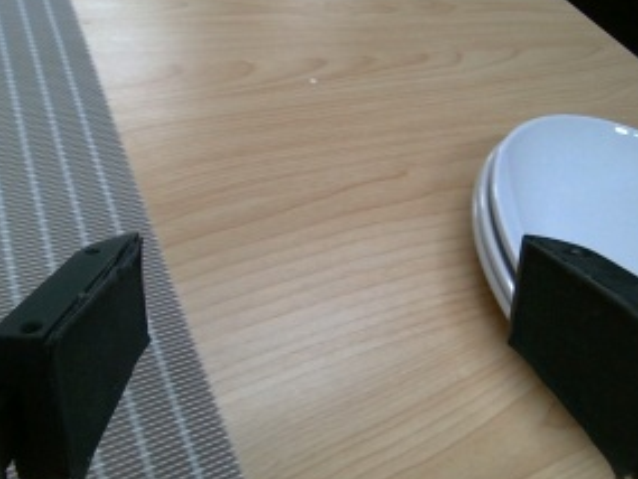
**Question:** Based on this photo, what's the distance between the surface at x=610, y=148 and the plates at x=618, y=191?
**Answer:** 2.5 cm

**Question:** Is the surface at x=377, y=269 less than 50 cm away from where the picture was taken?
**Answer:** yes

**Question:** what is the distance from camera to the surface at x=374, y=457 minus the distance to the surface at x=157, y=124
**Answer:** -5.8 cm

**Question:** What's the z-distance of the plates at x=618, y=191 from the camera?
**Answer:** 29.4 cm

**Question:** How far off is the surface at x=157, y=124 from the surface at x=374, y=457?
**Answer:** 16.8 cm

